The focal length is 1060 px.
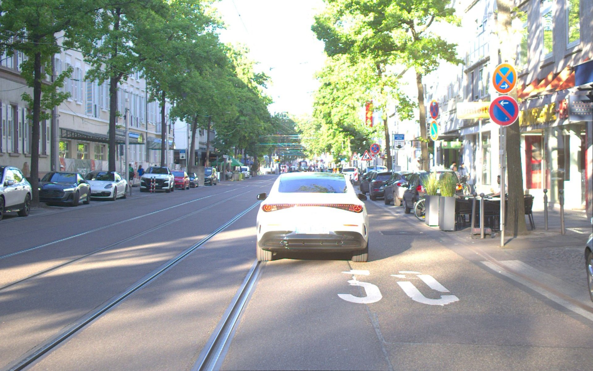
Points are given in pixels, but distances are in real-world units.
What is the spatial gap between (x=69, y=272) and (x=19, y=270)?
1.04 metres

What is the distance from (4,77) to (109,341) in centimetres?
4264

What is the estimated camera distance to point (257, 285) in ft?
45.4

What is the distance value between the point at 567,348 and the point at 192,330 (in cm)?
344

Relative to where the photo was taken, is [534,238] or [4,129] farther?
[4,129]

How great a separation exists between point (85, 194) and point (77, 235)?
1997 centimetres

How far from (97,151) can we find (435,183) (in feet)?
150

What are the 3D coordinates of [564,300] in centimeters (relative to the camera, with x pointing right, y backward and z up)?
(319, -1253, -140)

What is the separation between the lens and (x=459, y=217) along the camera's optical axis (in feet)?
82.9

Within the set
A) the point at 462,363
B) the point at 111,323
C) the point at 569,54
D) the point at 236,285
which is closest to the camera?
the point at 462,363

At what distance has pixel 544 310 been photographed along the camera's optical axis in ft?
38.0

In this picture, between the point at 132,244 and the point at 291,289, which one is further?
the point at 132,244

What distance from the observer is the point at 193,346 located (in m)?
9.23

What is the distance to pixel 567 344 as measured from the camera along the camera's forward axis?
30.2 ft

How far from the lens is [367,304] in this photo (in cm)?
1182

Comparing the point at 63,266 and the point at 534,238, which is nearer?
the point at 63,266

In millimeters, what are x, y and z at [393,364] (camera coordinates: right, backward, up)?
(777, -8315, -1423)

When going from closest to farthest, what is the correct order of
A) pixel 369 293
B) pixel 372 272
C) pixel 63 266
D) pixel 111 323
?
1. pixel 111 323
2. pixel 369 293
3. pixel 372 272
4. pixel 63 266

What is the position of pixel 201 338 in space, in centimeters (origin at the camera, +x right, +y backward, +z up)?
(-83, -949, -140)

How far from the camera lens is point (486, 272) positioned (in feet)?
51.5

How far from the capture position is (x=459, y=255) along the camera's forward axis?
61.4 ft

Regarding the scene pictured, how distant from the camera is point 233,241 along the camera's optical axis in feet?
70.3

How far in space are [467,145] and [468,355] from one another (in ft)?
184
